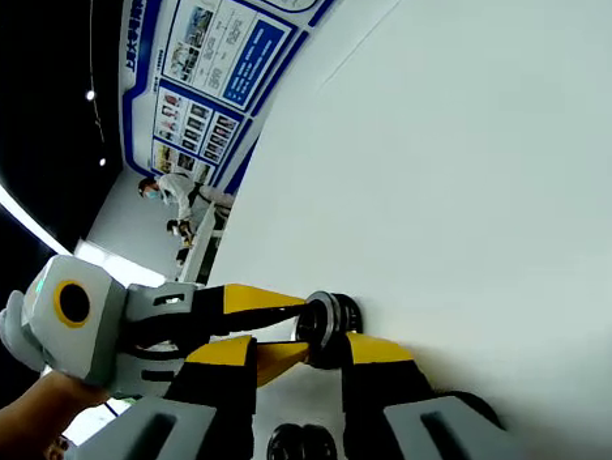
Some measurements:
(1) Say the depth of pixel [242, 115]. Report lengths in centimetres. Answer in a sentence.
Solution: The camera is separated from pixel [242, 115] by 273.0 cm.
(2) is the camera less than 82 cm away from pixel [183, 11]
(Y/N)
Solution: N
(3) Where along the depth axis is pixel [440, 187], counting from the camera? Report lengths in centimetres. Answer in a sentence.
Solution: From the lens, pixel [440, 187] is about 12.2 cm away.
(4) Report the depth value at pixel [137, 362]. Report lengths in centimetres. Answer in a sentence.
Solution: Pixel [137, 362] appears at a camera distance of 12.9 cm.
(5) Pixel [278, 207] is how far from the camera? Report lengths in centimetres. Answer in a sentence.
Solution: The distance from the camera to pixel [278, 207] comes out to 35.7 cm.
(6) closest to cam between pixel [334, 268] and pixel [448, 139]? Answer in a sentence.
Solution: Between pixel [448, 139] and pixel [334, 268], the nearer to the camera turns out to be pixel [448, 139].
